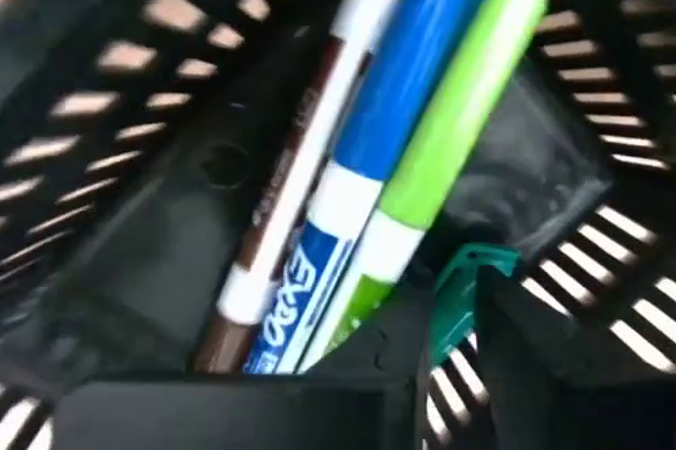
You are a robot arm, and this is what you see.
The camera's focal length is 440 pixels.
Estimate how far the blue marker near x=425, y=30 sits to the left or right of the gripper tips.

Left 0.3 in.

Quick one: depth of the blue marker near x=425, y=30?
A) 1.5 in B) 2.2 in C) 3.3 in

C) 3.3 in

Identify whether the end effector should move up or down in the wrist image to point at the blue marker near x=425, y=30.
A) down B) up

B) up

